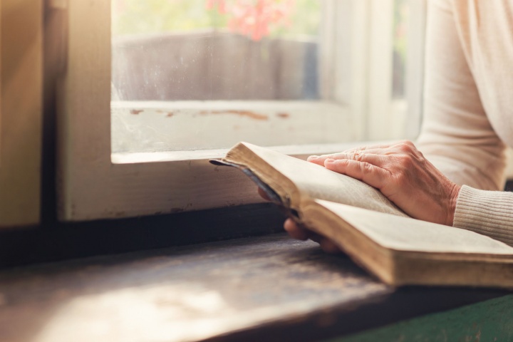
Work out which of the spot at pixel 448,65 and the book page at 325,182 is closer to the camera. The book page at 325,182.
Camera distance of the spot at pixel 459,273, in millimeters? About 707 millimeters from the camera.
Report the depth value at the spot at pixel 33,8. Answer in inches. Estimated at 29.4 inches.
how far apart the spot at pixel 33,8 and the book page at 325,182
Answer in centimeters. Around 32.8 centimeters, point to point.
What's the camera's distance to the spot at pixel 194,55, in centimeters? Approximately 94.6 centimeters.
